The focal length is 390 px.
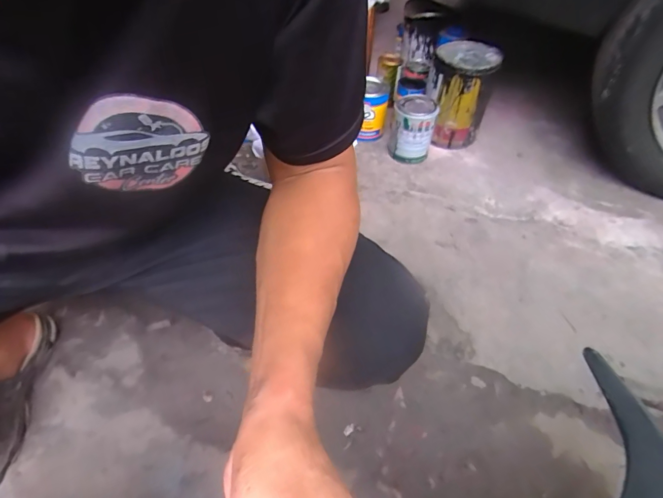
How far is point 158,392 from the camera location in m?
0.587

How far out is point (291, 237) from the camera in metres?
0.311

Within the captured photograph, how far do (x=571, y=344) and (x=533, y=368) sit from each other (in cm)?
9.7

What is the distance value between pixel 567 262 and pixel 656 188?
1.138ft

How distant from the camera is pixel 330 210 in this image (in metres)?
0.327

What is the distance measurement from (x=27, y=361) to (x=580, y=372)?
85.2 cm

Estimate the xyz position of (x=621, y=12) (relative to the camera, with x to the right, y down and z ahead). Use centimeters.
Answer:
(57.9, -47.1, 77.7)

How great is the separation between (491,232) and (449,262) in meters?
0.129

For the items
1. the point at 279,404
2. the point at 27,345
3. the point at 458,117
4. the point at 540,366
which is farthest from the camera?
the point at 458,117

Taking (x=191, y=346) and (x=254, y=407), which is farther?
(x=191, y=346)

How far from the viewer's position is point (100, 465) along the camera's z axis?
1.706ft

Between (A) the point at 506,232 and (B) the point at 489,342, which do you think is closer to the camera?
(B) the point at 489,342

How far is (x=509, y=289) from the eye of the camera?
2.432 feet

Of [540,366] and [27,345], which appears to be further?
[540,366]

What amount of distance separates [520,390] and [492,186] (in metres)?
0.488

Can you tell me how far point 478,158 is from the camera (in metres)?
1.014

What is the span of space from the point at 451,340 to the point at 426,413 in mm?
135

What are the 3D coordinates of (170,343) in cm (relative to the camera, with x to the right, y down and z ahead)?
(-26.9, 15.8, 65.2)

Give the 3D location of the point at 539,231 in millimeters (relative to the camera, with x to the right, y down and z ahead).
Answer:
(453, -37, 849)

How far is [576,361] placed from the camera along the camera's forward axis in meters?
0.660

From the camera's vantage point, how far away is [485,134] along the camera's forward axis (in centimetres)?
106.3

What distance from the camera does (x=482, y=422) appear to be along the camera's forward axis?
60.1 centimetres

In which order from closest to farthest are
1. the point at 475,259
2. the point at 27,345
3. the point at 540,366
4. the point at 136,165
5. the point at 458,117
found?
the point at 136,165
the point at 27,345
the point at 540,366
the point at 475,259
the point at 458,117
